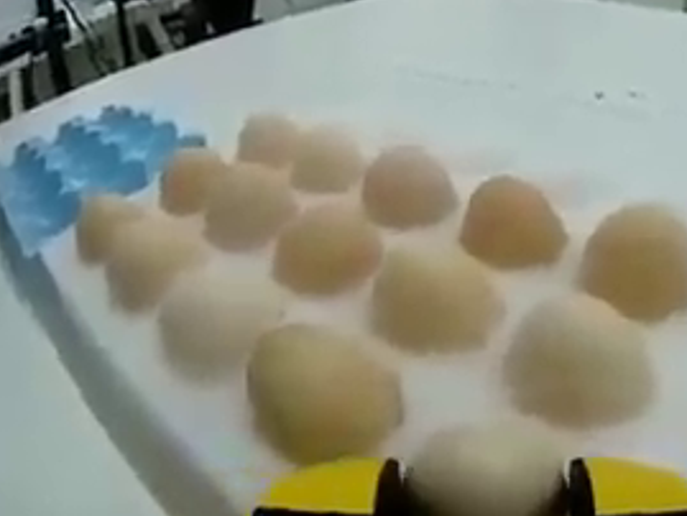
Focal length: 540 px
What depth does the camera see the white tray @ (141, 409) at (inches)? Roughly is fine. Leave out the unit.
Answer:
7
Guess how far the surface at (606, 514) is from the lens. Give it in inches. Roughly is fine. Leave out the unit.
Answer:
3
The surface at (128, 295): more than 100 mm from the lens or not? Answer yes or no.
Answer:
Yes
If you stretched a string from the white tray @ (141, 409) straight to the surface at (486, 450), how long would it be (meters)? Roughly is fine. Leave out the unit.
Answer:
0.11
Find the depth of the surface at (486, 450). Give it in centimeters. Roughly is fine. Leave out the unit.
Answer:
11
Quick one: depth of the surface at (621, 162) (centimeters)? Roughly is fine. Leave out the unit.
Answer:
31
